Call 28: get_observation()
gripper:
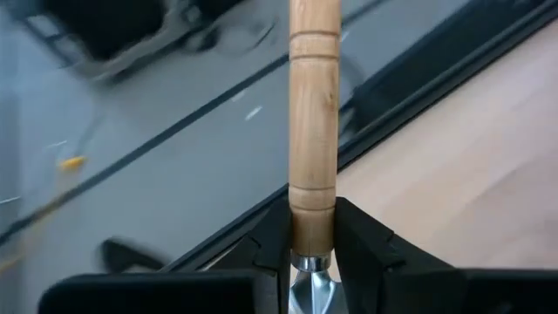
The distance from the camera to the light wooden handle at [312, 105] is 8.9 centimetres.
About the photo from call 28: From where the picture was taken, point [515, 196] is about 28.1 centimetres away.
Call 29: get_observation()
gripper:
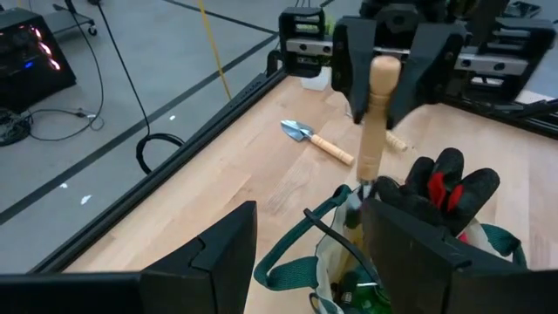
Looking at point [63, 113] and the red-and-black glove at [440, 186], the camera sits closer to the red-and-black glove at [440, 186].
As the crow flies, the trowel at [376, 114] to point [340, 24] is 7.3 centimetres.
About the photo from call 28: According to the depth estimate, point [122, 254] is 32.6 centimetres from the camera.
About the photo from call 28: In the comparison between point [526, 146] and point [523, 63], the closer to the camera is point [526, 146].
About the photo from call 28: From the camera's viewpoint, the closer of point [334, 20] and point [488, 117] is point [334, 20].
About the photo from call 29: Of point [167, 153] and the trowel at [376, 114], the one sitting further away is point [167, 153].
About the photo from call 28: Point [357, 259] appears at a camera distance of 7.2 centimetres.
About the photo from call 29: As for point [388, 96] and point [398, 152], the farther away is point [398, 152].
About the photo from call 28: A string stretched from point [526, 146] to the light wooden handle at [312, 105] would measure 33.2 centimetres.
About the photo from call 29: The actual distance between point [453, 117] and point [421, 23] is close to 50.9 centimetres.
